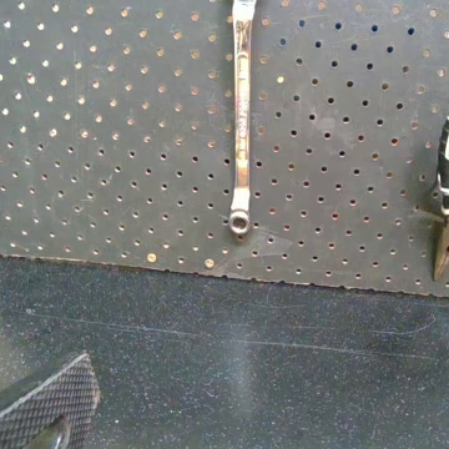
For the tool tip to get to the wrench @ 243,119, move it 2 inches left, 0 inches up and 9 inches forward.
